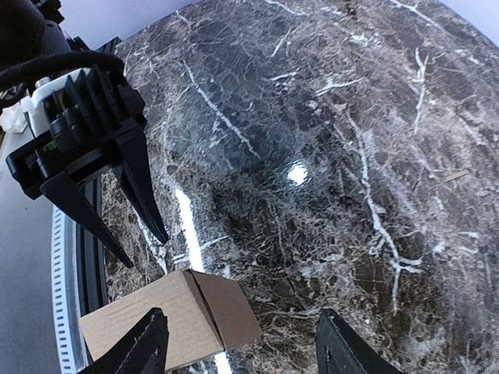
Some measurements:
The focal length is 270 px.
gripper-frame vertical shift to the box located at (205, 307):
Down by 2 inches
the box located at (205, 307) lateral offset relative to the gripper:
Left by 1 inch
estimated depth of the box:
6 inches
